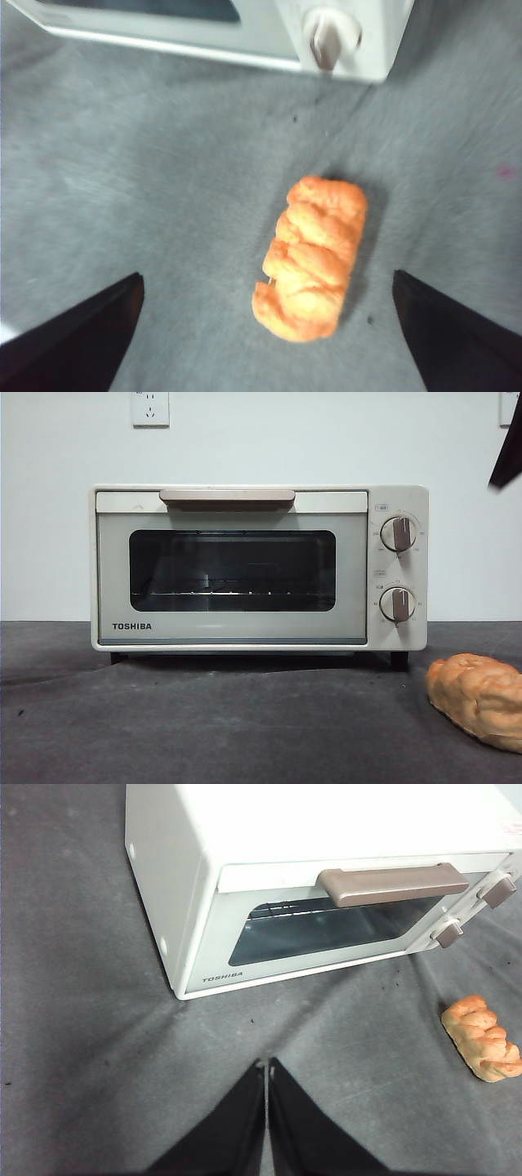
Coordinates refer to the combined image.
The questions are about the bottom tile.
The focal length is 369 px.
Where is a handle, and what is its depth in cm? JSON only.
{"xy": [391, 884], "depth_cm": 26.9}
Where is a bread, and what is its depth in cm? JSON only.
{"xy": [483, 1038], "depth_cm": 43.9}
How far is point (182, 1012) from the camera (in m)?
0.379
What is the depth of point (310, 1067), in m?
0.394
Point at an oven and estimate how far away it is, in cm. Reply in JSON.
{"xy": [269, 833], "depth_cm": 23.3}
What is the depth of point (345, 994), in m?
0.463
